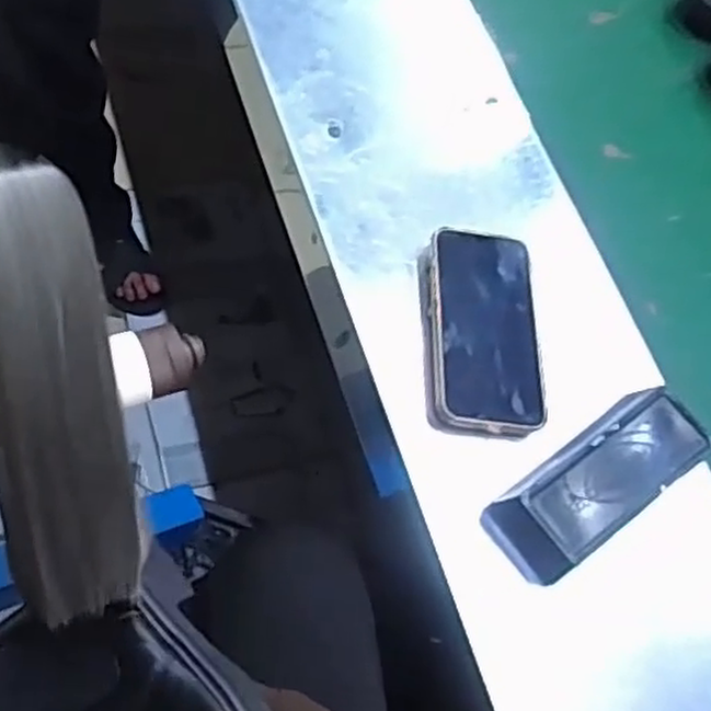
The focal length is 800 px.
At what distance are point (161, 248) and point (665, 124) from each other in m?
0.914

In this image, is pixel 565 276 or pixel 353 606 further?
pixel 565 276

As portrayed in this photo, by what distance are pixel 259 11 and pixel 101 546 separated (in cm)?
54.9

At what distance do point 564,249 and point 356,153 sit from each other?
18.8 cm

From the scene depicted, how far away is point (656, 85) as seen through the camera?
874mm

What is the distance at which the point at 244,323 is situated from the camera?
57.51 inches

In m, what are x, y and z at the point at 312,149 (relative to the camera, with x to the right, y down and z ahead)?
(-0.042, -0.172, 0.687)

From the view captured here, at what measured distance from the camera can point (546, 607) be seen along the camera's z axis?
0.569m

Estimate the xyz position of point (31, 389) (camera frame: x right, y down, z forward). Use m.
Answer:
(-0.144, 0.015, 0.332)

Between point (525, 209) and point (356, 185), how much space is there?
0.467ft

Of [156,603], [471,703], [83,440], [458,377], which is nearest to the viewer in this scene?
[83,440]

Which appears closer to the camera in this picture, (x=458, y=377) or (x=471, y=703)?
(x=471, y=703)

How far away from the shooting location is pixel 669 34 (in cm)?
91.0

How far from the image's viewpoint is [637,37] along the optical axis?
89.7 centimetres

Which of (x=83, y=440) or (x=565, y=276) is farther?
(x=565, y=276)

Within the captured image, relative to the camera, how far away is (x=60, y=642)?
423 millimetres

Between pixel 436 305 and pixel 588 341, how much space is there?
12.8cm

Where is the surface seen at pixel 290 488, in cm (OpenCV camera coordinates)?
(-12.4, 23.5, 140.4)

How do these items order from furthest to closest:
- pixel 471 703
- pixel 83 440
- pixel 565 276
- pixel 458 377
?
pixel 565 276, pixel 458 377, pixel 471 703, pixel 83 440

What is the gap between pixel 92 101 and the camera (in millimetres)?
1196

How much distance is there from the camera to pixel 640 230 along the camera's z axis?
2.549ft

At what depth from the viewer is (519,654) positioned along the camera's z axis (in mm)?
549

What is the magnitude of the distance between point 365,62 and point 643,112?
28.3cm
